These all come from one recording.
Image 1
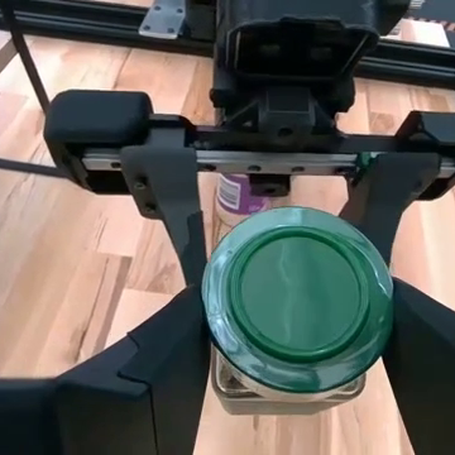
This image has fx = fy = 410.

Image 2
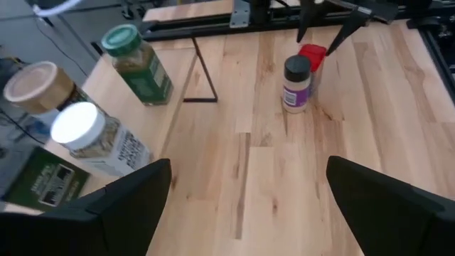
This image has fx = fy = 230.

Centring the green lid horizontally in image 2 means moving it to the right.
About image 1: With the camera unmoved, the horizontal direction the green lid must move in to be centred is left.
